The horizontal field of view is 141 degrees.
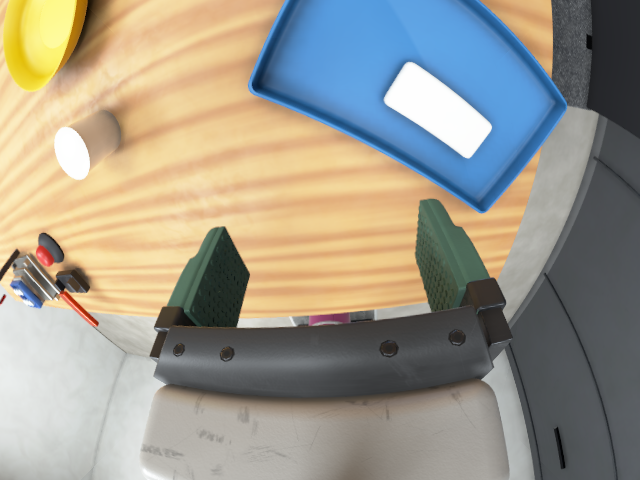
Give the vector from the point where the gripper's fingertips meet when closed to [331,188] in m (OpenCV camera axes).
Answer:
(0.014, -0.071, 0.218)

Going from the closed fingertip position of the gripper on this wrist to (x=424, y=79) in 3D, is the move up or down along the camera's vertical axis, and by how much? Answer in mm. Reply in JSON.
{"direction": "up", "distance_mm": 173}

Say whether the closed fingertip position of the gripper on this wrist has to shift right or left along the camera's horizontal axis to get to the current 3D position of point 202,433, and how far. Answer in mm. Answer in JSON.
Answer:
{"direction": "left", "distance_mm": 31}

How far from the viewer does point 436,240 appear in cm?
9.4

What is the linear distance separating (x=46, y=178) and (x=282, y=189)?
52.7cm

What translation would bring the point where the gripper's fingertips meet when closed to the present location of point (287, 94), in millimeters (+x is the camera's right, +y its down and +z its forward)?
(-39, -165, 129)

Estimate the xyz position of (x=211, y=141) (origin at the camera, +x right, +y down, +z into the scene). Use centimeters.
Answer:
(-14.2, -12.9, 30.2)

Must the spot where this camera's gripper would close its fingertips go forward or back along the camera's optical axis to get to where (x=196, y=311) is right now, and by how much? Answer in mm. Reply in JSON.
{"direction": "back", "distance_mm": 41}

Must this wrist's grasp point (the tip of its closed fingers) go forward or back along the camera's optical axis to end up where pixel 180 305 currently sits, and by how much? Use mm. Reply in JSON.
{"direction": "back", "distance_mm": 43}

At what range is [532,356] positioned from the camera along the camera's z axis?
1.66m

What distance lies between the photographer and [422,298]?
0.52 metres

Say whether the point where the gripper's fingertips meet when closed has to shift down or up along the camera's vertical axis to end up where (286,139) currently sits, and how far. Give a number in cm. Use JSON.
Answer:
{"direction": "up", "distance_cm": 12.5}

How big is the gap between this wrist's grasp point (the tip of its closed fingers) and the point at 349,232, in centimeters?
27.3

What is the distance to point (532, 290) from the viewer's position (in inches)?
68.60

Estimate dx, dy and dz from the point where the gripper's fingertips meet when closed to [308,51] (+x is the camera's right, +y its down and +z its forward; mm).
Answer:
(-14, -203, 95)

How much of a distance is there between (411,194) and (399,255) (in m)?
0.12

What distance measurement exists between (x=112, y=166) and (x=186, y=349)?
0.42 metres

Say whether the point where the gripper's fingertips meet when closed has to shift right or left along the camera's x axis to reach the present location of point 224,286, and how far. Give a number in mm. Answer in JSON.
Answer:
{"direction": "left", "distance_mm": 48}

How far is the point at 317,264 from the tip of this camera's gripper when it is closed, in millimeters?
323

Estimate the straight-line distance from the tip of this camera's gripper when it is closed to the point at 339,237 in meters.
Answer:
0.28
